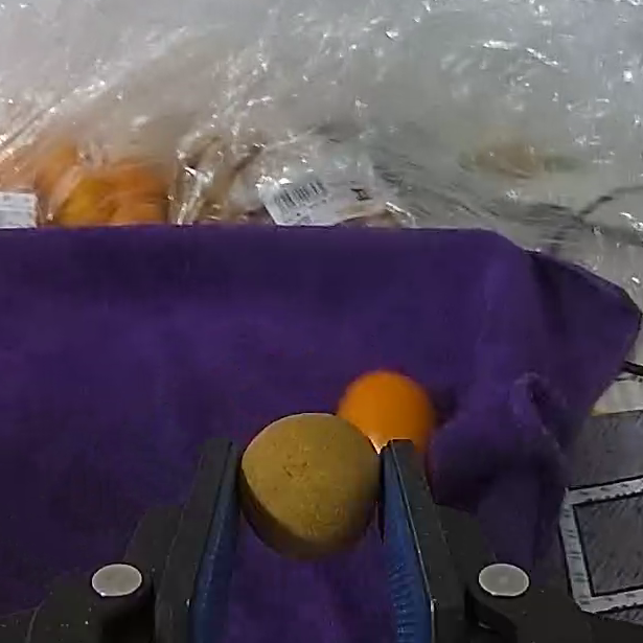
**open gripper how much for the dull yellow fruit at column 311, row 467? No need to be exact.**
2 cm

**Which object, the dull yellow fruit at column 311, row 467 or the towel, has more distance to the camera?**
the towel

**Find the distance between the towel at column 55, row 373 and the dull yellow fruit at column 311, row 467. No need to be exact.**
19 cm

